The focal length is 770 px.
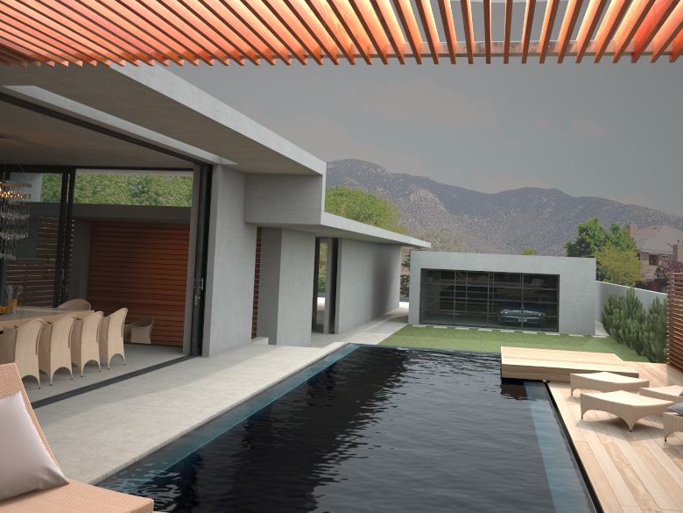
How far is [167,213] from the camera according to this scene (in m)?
14.9

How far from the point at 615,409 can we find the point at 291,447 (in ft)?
12.7

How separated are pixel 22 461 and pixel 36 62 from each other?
2.96m

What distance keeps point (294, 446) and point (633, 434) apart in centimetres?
380

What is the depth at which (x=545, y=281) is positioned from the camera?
28938mm

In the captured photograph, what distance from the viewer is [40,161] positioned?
14.1 meters

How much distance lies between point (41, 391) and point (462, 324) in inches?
855

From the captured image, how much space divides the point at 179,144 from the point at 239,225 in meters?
3.20

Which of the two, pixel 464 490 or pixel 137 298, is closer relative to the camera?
pixel 464 490

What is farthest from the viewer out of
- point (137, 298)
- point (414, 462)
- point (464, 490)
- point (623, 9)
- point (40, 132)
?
point (137, 298)

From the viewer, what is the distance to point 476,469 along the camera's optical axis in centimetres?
695

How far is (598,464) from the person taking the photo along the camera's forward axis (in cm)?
729

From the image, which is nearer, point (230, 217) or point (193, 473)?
point (193, 473)

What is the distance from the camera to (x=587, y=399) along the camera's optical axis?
30.5 ft

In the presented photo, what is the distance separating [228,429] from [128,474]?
5.98 ft

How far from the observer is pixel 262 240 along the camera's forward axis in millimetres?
17375

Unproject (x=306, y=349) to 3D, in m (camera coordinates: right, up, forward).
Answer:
(-0.66, -1.74, 14.87)

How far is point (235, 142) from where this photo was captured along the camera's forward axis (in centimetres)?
1047

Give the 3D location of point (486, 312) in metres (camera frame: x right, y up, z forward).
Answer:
(5.43, -2.08, 29.32)

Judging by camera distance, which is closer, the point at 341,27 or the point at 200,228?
the point at 341,27

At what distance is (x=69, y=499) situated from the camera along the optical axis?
12.7 feet

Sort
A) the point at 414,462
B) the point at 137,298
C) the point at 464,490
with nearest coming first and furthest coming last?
the point at 464,490
the point at 414,462
the point at 137,298

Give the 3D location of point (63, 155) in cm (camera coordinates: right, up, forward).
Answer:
(-469, 170, 1294)
